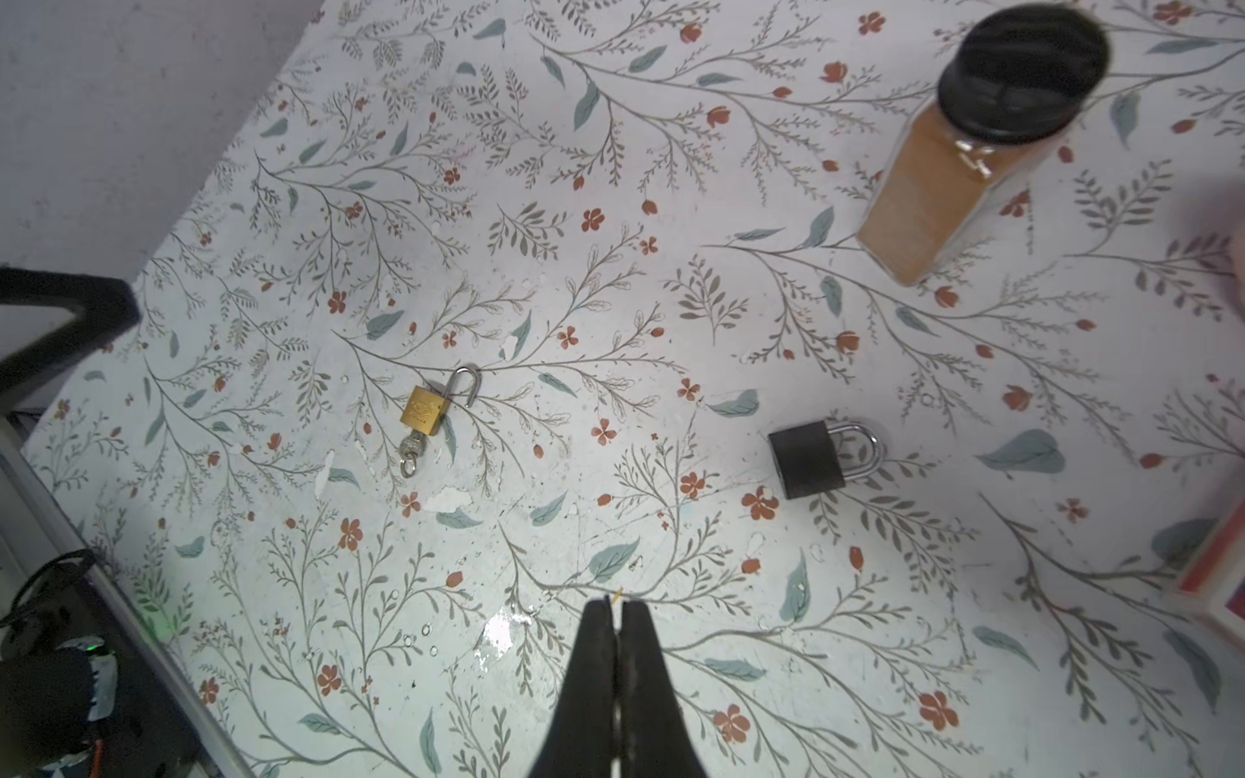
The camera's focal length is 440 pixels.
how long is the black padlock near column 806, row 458 It comes to about 5.2 centimetres.
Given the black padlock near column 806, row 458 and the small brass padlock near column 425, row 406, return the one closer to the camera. The black padlock is in front.
